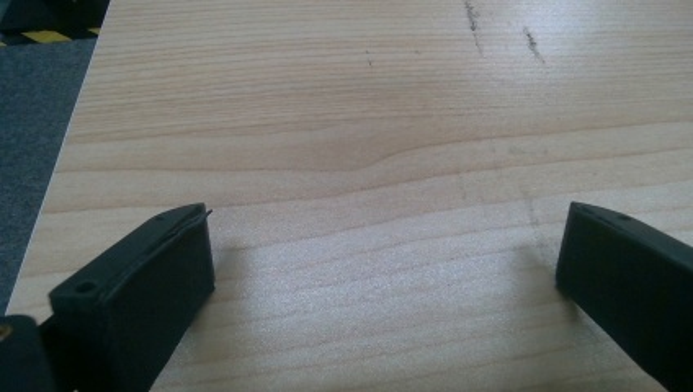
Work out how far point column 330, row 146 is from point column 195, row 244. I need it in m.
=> 0.06 meters
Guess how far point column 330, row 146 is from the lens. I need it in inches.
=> 5 inches
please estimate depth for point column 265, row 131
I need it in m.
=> 0.12 meters
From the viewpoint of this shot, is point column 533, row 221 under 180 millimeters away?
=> yes
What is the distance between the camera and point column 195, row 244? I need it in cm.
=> 8 centimeters
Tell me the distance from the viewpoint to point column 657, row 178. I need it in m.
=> 0.12 meters
